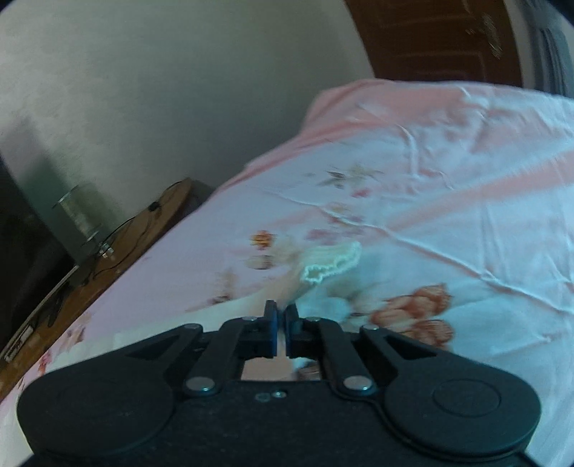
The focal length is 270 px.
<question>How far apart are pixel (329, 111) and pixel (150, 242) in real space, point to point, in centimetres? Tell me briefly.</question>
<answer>I'd say 58.5cm.</answer>
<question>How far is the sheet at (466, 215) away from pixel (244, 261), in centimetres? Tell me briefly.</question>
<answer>The distance is about 22.2cm.</answer>
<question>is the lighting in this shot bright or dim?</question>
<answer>fairly dim</answer>
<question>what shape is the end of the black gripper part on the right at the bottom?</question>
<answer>It's broad with a rounded outer corner.</answer>
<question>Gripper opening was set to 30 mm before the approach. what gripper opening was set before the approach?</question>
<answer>30 mm</answer>
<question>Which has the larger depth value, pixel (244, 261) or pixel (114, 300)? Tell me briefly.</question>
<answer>Pixel (114, 300) lies farther out.</answer>
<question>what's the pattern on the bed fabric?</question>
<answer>faded floral print</answer>
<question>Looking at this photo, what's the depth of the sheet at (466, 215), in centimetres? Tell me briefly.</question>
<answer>It's 18.9cm away.</answer>
